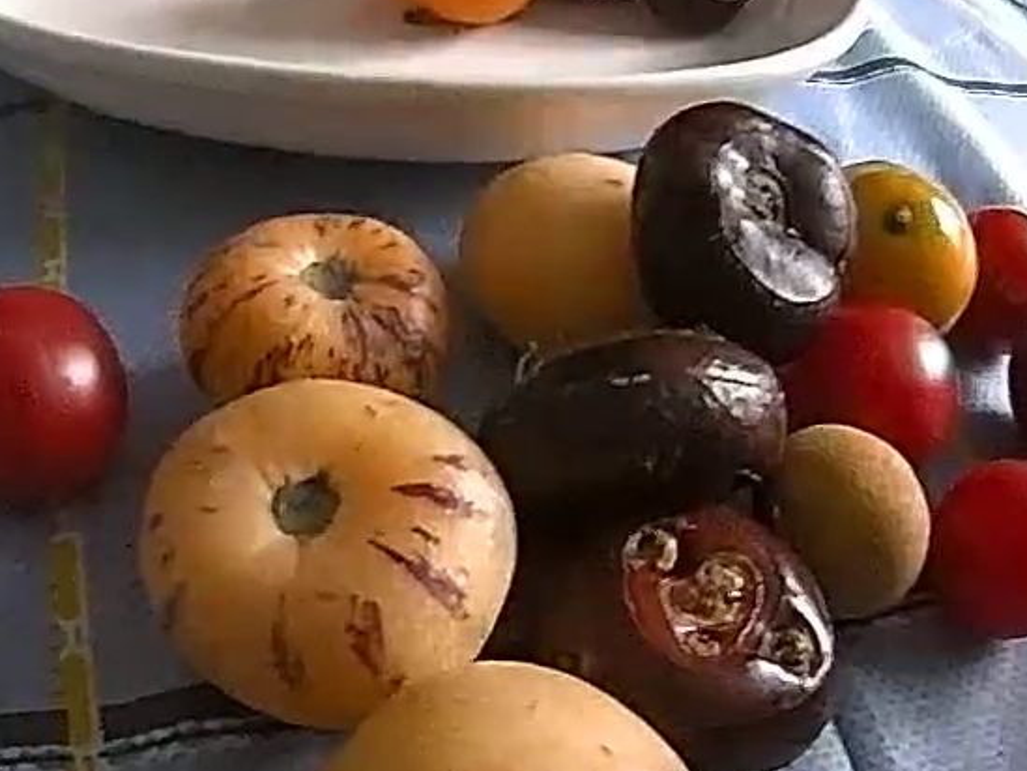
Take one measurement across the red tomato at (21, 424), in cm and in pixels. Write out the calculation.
Physical size ≈ 3.2 cm
Opposite edges: (21, 287), (21, 504)
Size in the image = 504 - 287 = 217 px
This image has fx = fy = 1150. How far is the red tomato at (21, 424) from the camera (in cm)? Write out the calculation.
Distance = focal length × physical size / size in the image = 1150 × 3.2 / 217 = 17.0 cm
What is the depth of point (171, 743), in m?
0.15
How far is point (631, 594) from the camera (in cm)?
14.0
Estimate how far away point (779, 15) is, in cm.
27.1
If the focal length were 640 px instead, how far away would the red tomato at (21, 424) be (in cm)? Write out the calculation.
Distance = focal length × physical size / size in the image = 640 × 3.2 / 217 = 9.4 cm
